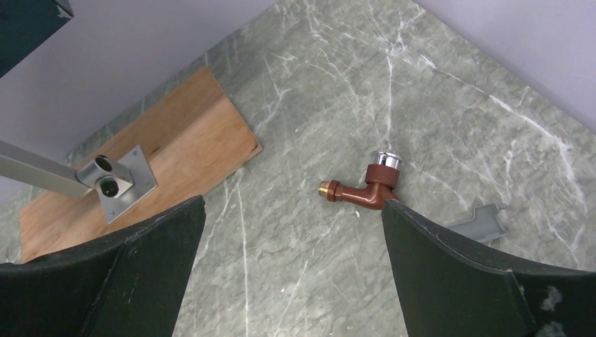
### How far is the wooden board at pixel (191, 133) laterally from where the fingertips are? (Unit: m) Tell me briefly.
0.178 m to the left.

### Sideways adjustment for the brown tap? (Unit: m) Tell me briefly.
About 0.082 m to the right, I think.

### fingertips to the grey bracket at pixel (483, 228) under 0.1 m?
no

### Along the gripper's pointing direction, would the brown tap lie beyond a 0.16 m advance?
no

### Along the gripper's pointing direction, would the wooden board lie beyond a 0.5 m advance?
no

